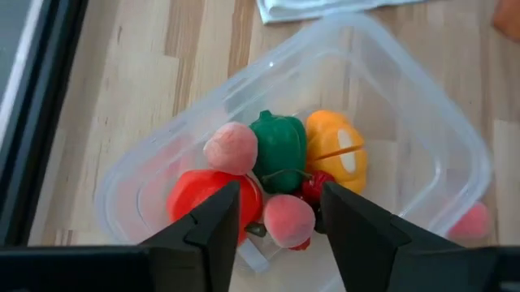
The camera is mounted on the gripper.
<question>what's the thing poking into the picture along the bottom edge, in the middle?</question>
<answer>black gripper fingers</answer>
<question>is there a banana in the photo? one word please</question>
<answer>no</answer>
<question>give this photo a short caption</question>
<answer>gripper over a bin of toy produce</answer>
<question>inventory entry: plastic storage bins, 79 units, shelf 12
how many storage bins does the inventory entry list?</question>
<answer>79 units</answer>
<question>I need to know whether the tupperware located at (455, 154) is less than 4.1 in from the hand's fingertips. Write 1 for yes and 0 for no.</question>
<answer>0</answer>
